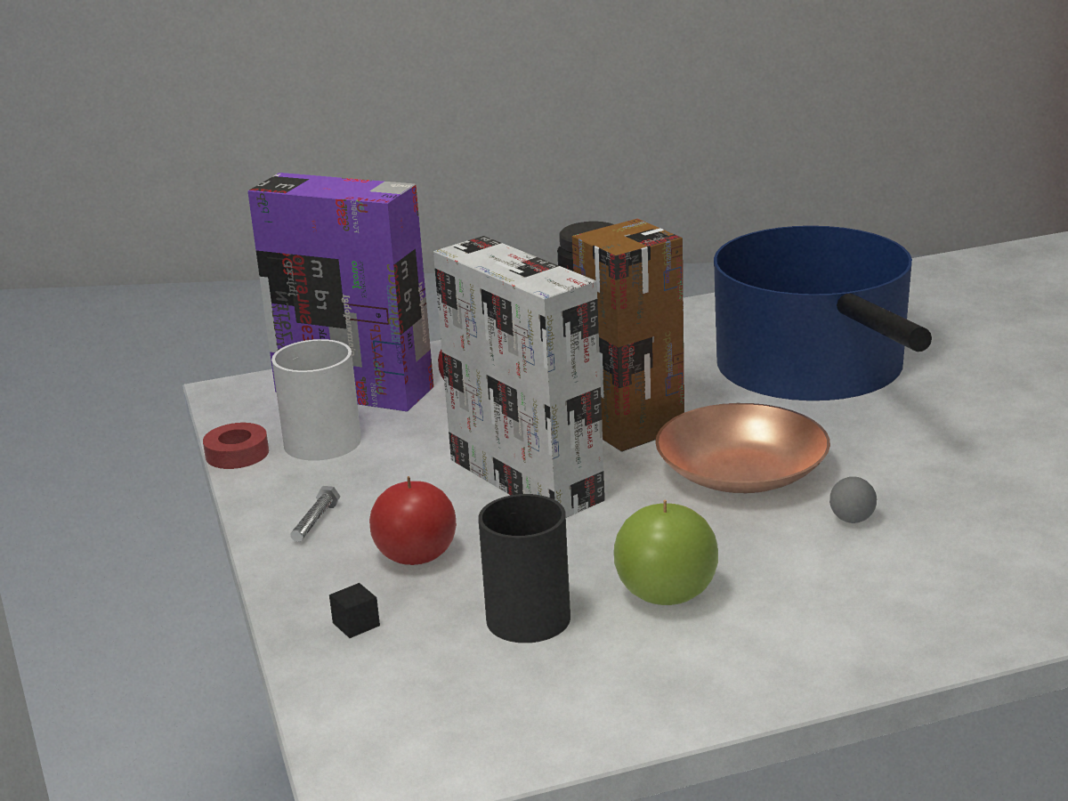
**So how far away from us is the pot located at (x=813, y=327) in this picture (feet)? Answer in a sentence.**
It's roughly 5.0 ft from the lens.

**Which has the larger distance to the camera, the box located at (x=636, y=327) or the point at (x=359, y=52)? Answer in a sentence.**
The point at (x=359, y=52) is the farther one.

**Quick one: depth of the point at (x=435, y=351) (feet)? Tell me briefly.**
Approximately 5.6 ft.

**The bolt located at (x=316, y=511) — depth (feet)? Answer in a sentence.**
I'd say 4.5 ft.

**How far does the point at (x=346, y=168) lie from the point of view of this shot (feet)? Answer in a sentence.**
It's about 12.8 ft away.

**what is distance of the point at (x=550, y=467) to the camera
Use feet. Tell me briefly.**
About 4.4 ft from the camera.

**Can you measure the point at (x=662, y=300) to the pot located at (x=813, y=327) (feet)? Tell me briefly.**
Roughly 0.6 ft in a straight line.

